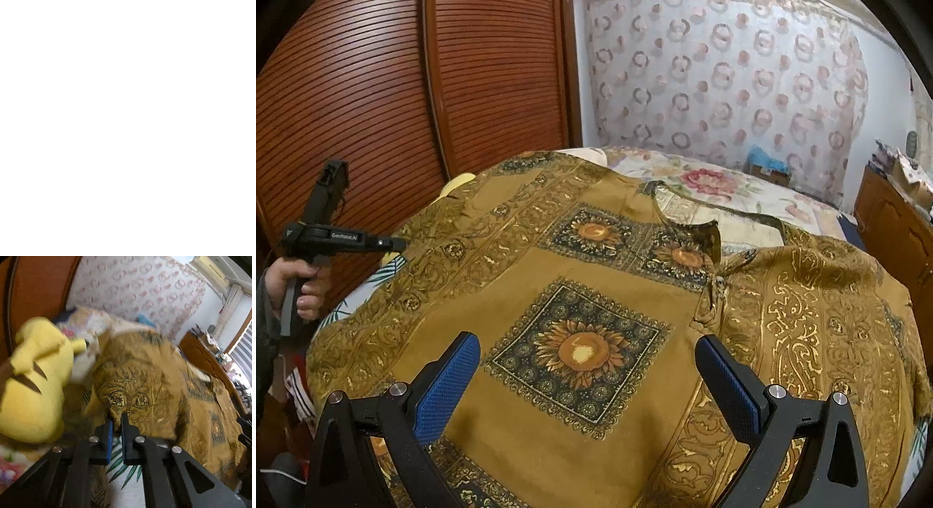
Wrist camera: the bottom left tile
Tell me the distance between the spot at (101, 408) and the yellow plush toy at (28, 380). 18.9 cm
What depth does the camera see the yellow plush toy at (28, 380) at? 19.2 cm
How much is the distance from the spot at (34, 451) to the spot at (158, 411)? 32.2 cm
what is distance of the spot at (130, 313) to the camera 179.8 cm
I want the one farther from the camera, the spot at (177, 319) or the spot at (142, 346). the spot at (177, 319)
Between the spot at (101, 408) and the spot at (34, 451), which is at greater depth? the spot at (34, 451)
How far from the camera would you say the spot at (158, 411) is? 15.2 cm
Depth to the spot at (134, 321), please. 190.9 cm
